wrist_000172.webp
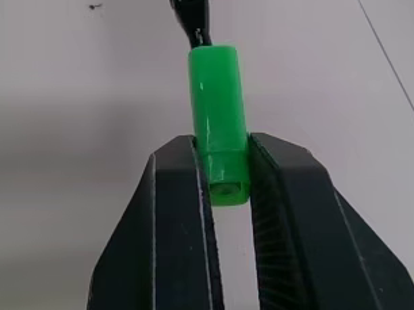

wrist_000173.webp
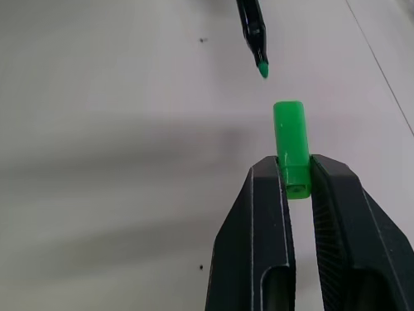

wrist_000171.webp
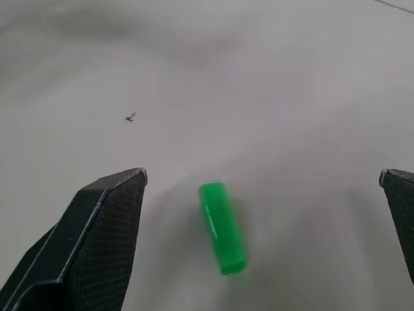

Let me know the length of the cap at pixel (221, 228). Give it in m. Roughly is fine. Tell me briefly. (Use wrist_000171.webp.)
It's 0.03 m long.

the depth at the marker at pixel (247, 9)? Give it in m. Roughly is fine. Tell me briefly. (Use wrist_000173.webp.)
Roughly 0.18 m.

